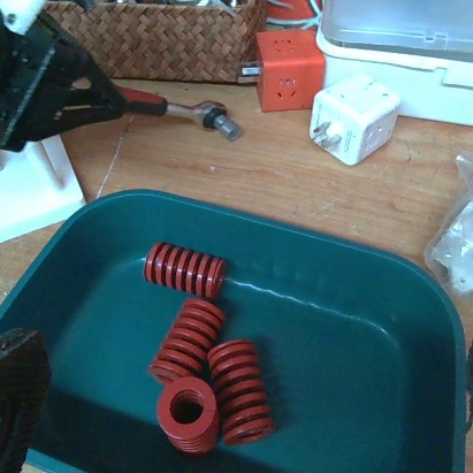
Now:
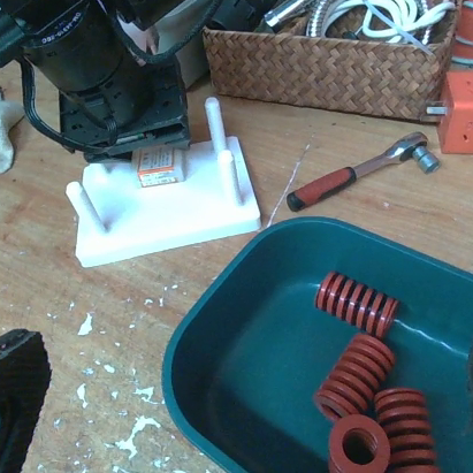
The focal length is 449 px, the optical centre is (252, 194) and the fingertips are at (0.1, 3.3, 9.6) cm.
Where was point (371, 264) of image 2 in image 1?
[195, 229]
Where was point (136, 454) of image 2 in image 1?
out of view
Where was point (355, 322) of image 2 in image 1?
[185, 288]
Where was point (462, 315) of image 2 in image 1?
[283, 263]
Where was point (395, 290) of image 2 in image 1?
[220, 250]
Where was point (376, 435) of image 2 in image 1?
[202, 391]
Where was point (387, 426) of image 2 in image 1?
[219, 379]
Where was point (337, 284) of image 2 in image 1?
[164, 254]
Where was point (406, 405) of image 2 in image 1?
[235, 356]
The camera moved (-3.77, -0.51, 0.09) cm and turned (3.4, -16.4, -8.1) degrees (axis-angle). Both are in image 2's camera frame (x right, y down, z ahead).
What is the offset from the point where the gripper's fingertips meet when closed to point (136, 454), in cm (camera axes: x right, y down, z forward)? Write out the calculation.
In image 1: out of view, so can't triangulate
Estimated depth ~ 27.4 cm
Right of the camera ~ -7.2 cm
Down from the camera ~ 16.0 cm
Offset = (right, down, depth) - fingertips = (-7.2, 16.0, 27.4) - (0.1, 3.3, 9.6) = (-7.3, 12.7, 17.8) cm
Would the fingertips close on that exact spot? no
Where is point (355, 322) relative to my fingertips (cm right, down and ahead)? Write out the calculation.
In image 1: (185, 288)
Lens distortion: small
With the camera's turn undone = (185, 288) rotated by (-3.4, 16.4, 8.1) degrees = (299, 314)
Parallax in x = 299 - 355 = -56 px
Pixels from centre = 299 - 252 = 47 px
Depth = (focal length * move right - pixels from centre * move ahead) / parallax = (449 * (-3.77) - 47 * 0.09) / (-56) = (-1692.73 - 4.23) / (-56) = -1696.96 / (-56) = 30.3 cm
Right of the camera = (x - centre x) * depth / focal length = (355 - 252) * 30.3 / 449 = 7.0 cm
Down from the camera = (y - centre y) * depth / focal length = (322 - 194) * 30.3 / 449 = 8.6 cm
Offset = (right, down, depth) - fingertips = (7.0, 8.6, 30.3) - (0.1, 3.3, 9.6) = (6.9, 5.3, 20.7) cm
Would the fingertips close on that exact spot? no
